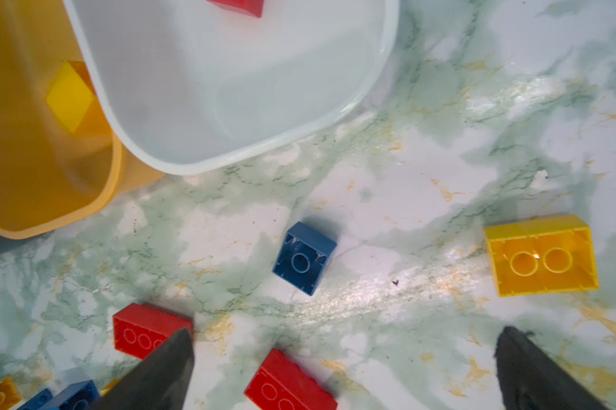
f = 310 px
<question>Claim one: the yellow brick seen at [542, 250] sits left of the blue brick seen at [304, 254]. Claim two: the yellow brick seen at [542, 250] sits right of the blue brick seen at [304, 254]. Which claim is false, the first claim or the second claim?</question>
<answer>The first claim.</answer>
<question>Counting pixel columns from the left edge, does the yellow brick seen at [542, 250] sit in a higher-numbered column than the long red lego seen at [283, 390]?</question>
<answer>Yes.</answer>
